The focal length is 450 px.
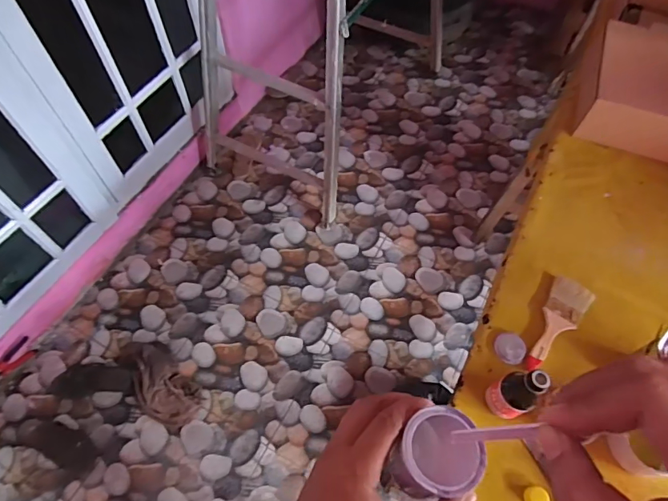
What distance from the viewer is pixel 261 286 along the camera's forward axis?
5.094 feet

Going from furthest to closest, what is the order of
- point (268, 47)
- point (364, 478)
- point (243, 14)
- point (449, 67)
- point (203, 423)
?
point (449, 67)
point (268, 47)
point (243, 14)
point (203, 423)
point (364, 478)

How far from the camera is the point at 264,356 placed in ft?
4.704

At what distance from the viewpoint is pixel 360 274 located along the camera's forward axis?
157.5 centimetres

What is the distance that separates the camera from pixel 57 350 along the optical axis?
142.9 cm

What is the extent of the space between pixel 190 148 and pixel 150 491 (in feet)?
3.764

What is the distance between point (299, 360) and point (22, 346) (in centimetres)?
83.7

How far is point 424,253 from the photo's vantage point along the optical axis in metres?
1.631

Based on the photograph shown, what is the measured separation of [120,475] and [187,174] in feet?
3.434

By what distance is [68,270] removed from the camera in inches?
55.42

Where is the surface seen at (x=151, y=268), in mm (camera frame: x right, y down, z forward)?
(-635, 63, 1572)

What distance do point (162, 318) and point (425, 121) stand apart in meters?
1.324

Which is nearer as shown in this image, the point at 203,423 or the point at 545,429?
the point at 545,429

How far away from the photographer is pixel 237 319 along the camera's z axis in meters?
1.493

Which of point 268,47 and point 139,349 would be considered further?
point 268,47

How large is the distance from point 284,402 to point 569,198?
969 millimetres

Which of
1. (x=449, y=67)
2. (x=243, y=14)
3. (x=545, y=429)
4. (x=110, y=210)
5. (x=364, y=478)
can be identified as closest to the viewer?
(x=545, y=429)

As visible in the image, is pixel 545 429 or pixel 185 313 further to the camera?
pixel 185 313

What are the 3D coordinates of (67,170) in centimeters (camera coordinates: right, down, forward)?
(-73.5, -22.0, 124.4)

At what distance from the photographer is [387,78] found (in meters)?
2.067

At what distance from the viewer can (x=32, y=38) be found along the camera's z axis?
1.028m

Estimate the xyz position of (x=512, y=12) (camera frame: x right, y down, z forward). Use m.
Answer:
(0.935, -1.251, 2.368)

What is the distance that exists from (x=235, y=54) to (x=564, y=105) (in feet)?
3.816
